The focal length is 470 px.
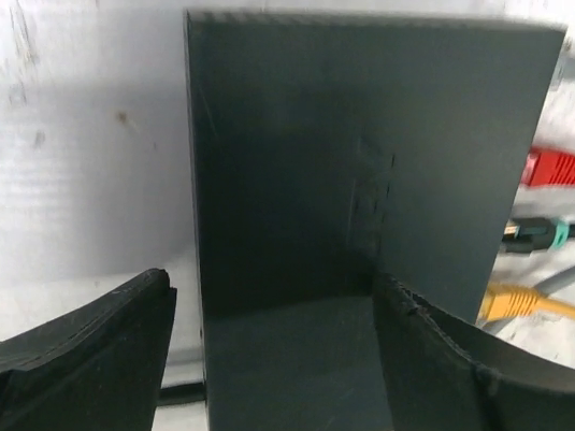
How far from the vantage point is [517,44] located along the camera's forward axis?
0.12 m

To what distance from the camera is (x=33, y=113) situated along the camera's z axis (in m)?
0.13

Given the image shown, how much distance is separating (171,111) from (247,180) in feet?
0.11

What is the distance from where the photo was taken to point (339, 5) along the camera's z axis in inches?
5.17

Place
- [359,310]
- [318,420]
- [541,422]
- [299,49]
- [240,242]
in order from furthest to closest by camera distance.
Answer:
[318,420] > [359,310] > [240,242] > [299,49] > [541,422]

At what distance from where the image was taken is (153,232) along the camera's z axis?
0.496ft

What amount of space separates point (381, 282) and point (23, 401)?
94 millimetres

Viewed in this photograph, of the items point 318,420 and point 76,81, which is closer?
point 76,81

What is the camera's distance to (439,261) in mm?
152

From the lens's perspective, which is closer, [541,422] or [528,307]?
[541,422]

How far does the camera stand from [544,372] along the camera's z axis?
0.07 meters

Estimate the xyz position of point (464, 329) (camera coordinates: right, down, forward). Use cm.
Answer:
(3.6, 2.3, 9.3)

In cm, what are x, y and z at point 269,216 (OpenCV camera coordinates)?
(-0.5, 0.0, 12.9)

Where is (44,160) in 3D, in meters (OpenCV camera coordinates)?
(-0.069, -0.016, 0.132)

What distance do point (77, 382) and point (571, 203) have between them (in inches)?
7.47

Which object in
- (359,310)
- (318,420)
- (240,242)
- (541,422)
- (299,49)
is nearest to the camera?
(541,422)

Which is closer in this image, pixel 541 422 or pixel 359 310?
pixel 541 422

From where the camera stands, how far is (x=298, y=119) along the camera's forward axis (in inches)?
4.62

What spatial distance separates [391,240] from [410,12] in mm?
67

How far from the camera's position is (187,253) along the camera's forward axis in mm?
158

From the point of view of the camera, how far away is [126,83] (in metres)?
0.13

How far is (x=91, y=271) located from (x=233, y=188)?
0.06 m

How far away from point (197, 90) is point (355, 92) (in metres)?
0.04
